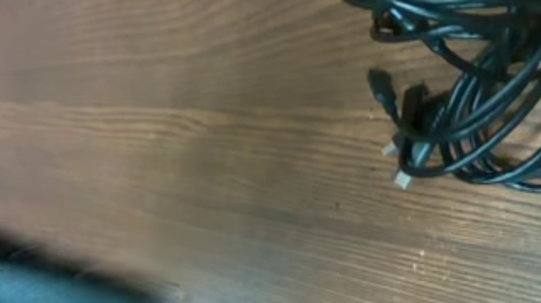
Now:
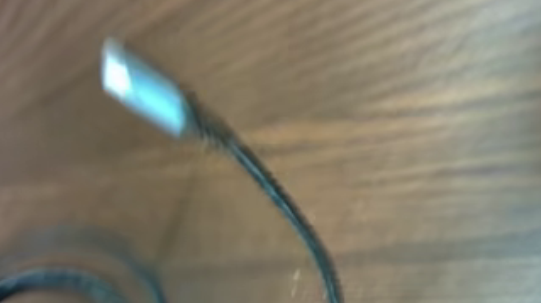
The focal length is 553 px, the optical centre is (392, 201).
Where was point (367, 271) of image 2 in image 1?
[489, 268]
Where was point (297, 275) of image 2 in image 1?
[422, 253]
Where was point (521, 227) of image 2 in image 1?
out of view
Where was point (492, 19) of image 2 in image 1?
out of view
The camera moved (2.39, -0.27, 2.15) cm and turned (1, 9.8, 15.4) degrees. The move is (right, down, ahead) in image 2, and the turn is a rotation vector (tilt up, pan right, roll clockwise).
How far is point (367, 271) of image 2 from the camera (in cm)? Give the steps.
Same point in image 1: (489, 268)
Lens distortion: small
Corrected for the turn = (489, 268) rotated by (-1, -9.8, -15.4) degrees = (410, 261)
Shift in x = 410 - 367 = 43 px
Pixels from centre = 410 - 392 = 18 px
Depth = (focal length * move right - pixels from centre * move ahead) / shift = (553 * 2.39 - 18 * 2.15) / 43 = (1321.67 - 38.7) / 43 = 1282.97 / 43 = 29.8 cm
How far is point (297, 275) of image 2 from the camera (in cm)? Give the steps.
Same point in image 1: (422, 253)
Lens distortion: small
Corrected for the turn = (422, 253) rotated by (-1, -9.8, -15.4) degrees = (342, 266)
Shift in x = 342 - 297 = 45 px
Pixels from centre = 342 - 392 = -50 px
Depth = (focal length * move right - pixels from centre * move ahead) / shift = (553 * 2.39 - (-50) * 2.15) / 45 = (1321.67 - (-107.5)) / 45 = 1429.17 / 45 = 31.8 cm
